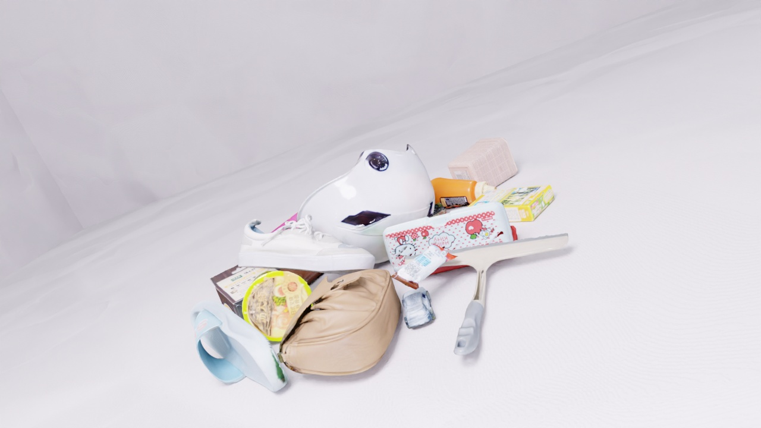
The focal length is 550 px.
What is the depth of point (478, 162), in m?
1.128
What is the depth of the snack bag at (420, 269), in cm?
77.5
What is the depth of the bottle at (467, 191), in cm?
111.8
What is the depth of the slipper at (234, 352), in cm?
78.7
